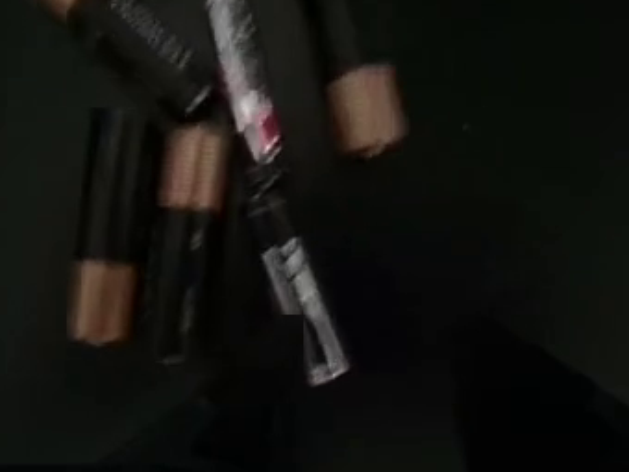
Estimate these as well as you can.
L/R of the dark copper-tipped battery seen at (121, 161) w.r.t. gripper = left
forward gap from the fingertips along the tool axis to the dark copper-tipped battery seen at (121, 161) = 3.0 cm
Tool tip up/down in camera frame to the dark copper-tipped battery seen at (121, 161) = up
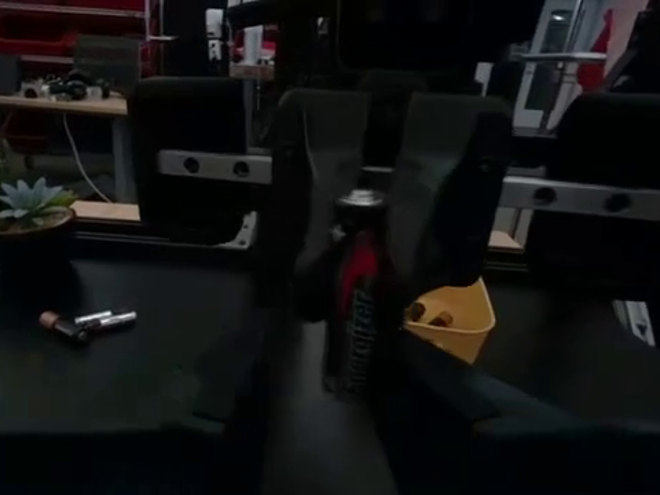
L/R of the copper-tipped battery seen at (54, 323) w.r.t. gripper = left
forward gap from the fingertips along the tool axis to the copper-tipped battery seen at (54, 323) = 24.0 cm
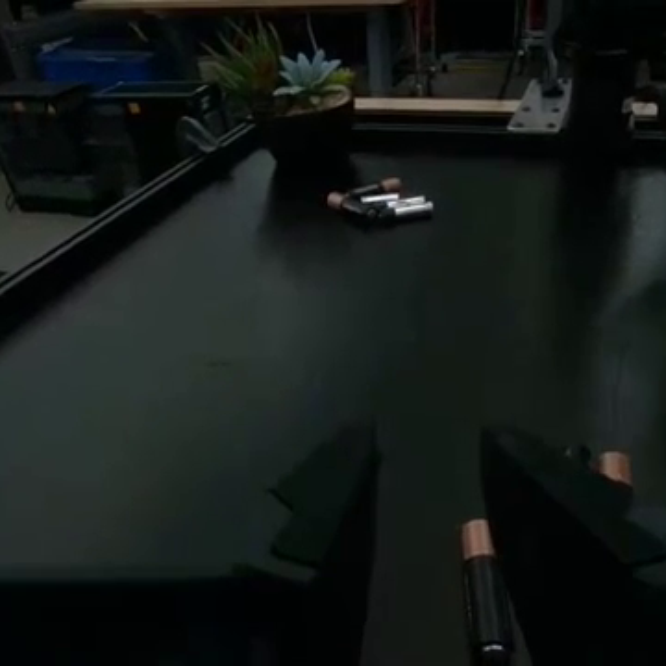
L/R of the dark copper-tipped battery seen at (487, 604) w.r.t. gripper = right
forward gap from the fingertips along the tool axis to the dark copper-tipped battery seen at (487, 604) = 7.1 cm
